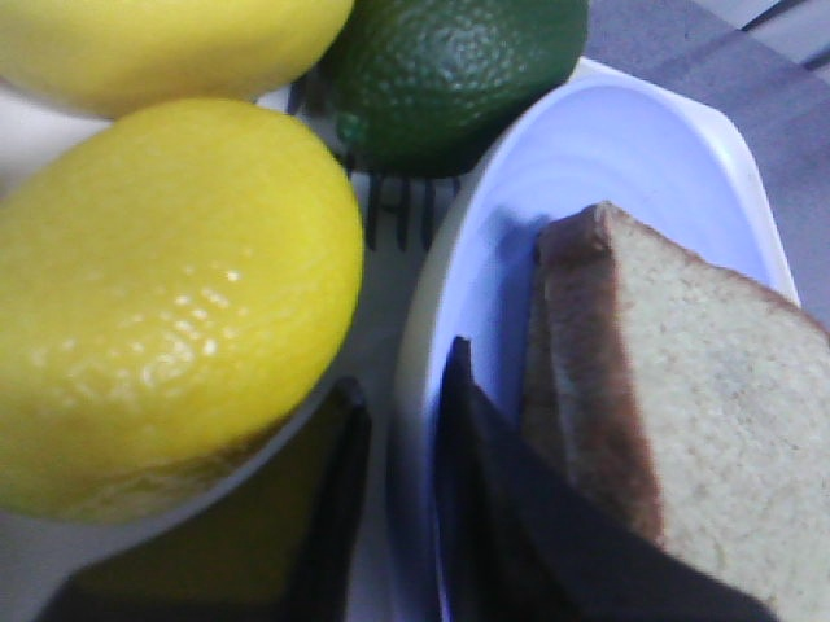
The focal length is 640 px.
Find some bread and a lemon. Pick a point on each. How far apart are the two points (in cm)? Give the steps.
Bread: pixel (690, 376), depth ≈ 15.7 cm
Lemon: pixel (183, 253), depth ≈ 9.1 cm
Offset across the image ≈ 10.4 cm
Depth offset = 15.7 − 9.1 = 6.6 cm
Total distance = √(offset across the image² + depth offset²) = √(10.4² + 6.6²) = 12.3 cm
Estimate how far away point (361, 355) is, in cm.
16.5
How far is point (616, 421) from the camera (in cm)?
14.1
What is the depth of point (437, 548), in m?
0.104
